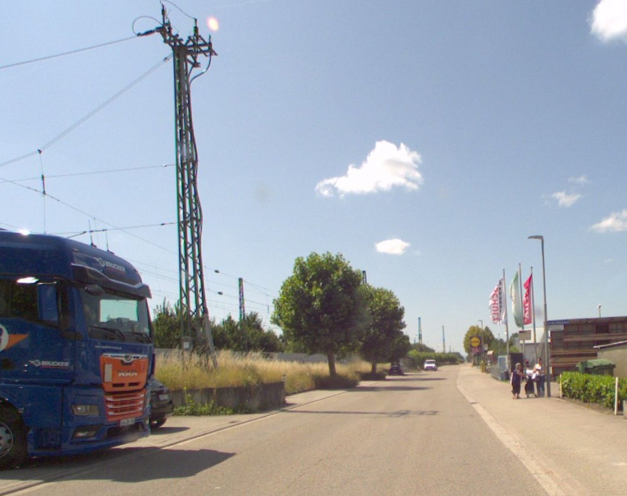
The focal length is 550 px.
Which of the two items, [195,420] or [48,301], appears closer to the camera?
[48,301]

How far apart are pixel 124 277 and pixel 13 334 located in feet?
7.05

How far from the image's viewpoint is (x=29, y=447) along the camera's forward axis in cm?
897

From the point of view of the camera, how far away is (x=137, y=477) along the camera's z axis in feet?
26.4

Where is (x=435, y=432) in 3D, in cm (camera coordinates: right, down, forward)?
(270, 398, 1140)

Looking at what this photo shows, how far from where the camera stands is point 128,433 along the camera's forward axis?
32.8 ft

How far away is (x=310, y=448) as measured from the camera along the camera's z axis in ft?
32.5

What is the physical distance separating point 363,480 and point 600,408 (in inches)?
433

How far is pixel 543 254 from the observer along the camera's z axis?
20.9 meters

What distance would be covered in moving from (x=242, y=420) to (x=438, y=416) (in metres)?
5.72

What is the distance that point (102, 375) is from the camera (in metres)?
9.53

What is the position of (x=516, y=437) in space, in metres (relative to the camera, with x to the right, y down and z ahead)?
(3.99, 3.61, 9.81)

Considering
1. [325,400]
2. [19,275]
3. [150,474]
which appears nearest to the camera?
[150,474]

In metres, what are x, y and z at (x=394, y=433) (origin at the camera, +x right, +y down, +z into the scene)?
(1.78, 4.00, 11.51)

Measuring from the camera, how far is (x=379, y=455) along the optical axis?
8663 mm

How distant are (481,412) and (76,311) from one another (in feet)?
38.2

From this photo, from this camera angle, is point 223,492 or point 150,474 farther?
point 150,474

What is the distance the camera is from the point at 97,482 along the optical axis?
781cm

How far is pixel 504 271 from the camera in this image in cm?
3833

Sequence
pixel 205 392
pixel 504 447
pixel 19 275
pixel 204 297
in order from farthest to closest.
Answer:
1. pixel 204 297
2. pixel 205 392
3. pixel 19 275
4. pixel 504 447

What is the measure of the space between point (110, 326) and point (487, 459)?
6685 mm

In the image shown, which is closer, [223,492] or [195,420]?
[223,492]

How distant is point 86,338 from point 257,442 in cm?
387
